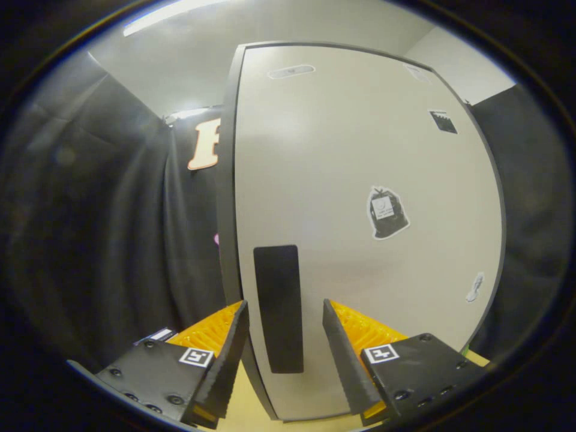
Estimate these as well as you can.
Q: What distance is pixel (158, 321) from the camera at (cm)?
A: 58.3 centimeters
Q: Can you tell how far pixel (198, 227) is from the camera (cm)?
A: 76.3 centimeters
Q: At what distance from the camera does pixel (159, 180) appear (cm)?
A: 78.3 centimeters
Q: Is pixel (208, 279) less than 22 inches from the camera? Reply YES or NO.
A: NO
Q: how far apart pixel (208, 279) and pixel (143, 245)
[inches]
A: 12.9 inches
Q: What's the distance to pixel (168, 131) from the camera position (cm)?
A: 82.6 centimeters
